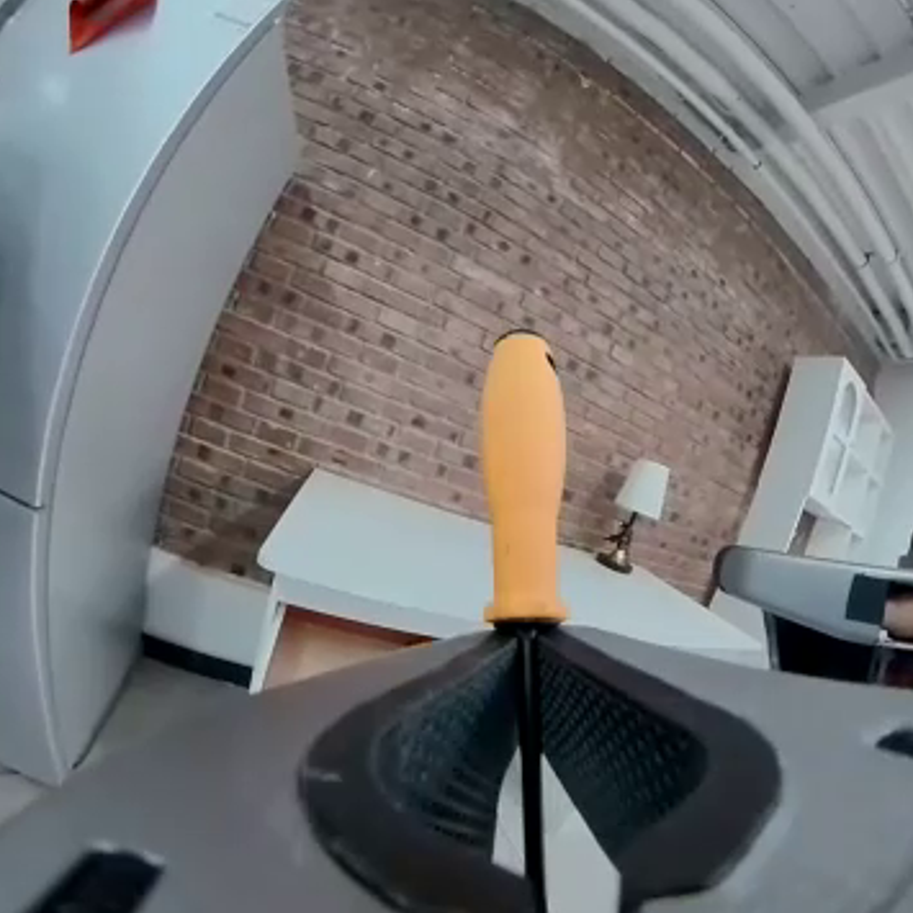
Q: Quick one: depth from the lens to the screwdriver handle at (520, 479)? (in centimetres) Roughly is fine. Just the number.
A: 11
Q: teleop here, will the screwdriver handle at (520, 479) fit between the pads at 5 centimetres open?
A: yep
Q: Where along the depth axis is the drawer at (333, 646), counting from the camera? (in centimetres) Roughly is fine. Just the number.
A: 65
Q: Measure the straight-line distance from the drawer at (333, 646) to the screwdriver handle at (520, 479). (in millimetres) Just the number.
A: 757
